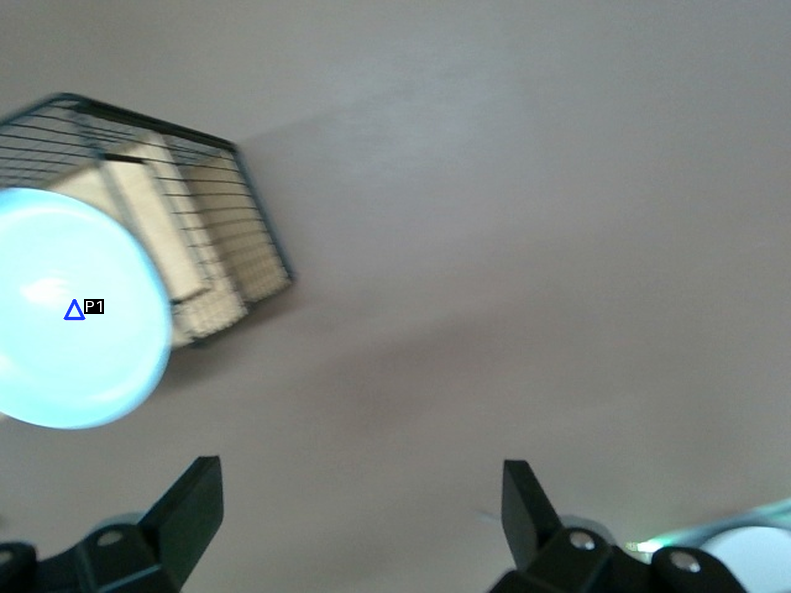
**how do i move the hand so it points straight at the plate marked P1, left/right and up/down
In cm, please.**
Left: 23.7 cm, up: 2.8 cm.

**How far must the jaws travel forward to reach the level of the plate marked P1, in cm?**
20.8 cm.

